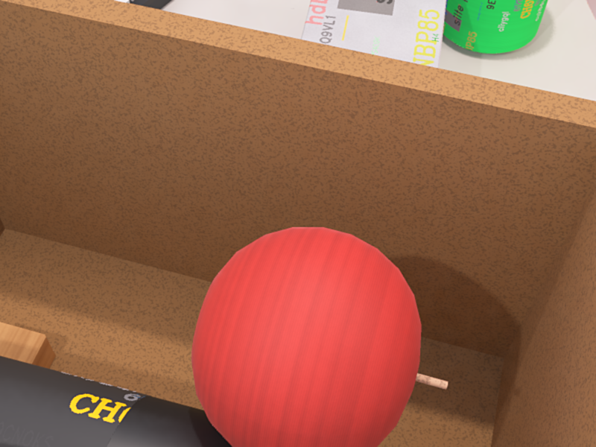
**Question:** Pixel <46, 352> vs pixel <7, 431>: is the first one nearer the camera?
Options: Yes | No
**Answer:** No

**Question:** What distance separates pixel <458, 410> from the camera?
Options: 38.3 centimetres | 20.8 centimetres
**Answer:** 38.3 centimetres

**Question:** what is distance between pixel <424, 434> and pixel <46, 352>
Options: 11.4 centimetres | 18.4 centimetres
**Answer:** 18.4 centimetres

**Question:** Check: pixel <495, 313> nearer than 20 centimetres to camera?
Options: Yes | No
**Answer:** No

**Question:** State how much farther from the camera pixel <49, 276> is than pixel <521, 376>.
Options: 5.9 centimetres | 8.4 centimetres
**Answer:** 8.4 centimetres

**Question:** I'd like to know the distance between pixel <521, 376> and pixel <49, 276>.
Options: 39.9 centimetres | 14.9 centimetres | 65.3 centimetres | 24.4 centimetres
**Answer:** 24.4 centimetres

